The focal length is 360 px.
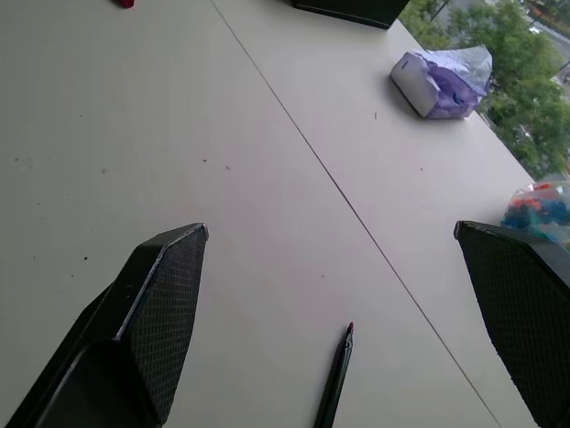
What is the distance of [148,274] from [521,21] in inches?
56.03

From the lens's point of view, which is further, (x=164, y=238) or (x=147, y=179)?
(x=147, y=179)

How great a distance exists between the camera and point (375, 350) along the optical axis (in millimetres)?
250

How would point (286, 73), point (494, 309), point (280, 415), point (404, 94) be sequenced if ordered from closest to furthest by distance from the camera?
point (494, 309)
point (280, 415)
point (286, 73)
point (404, 94)

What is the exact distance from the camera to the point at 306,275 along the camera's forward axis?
0.849 ft

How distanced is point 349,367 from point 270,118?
21.7 centimetres

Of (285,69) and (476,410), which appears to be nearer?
(476,410)

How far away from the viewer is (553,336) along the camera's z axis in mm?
64

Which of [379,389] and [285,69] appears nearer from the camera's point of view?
[379,389]

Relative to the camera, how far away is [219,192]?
26.4cm

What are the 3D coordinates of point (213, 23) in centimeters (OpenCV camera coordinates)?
(-7.3, -19.7, 37.1)

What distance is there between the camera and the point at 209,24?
14.43 inches

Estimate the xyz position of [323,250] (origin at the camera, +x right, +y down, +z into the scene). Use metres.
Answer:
(0.029, 0.028, 0.278)

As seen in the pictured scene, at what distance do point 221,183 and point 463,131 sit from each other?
385 millimetres

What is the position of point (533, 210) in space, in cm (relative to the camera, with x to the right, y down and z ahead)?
(24.1, -0.4, 35.1)

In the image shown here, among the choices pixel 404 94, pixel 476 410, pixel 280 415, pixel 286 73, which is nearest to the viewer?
pixel 280 415

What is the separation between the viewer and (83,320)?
61mm

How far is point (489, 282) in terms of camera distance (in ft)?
0.28

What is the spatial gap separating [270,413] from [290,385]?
0.064ft

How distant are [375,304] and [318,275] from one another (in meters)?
0.05

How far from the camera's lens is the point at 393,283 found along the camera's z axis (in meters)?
0.29

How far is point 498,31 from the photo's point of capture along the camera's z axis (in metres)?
1.16

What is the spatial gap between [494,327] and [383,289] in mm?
205
